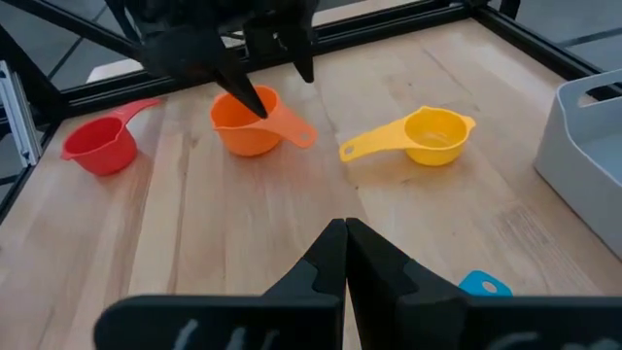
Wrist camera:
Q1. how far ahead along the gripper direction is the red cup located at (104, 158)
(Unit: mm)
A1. 268 mm.

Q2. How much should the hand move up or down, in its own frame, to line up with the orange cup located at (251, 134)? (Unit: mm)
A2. You'd move 22 mm down.

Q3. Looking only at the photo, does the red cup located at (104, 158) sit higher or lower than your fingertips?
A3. In the photo, the red cup located at (104, 158) appears higher than the fingertips.

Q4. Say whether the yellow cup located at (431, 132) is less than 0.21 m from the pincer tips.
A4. No.

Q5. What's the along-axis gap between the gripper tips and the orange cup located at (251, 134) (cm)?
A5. Roughly 24.6 cm.

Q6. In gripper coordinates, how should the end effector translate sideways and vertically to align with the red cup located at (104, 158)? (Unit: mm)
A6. You'd move 265 mm to the left and 57 mm down.

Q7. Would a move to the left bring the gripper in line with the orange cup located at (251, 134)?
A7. Yes.

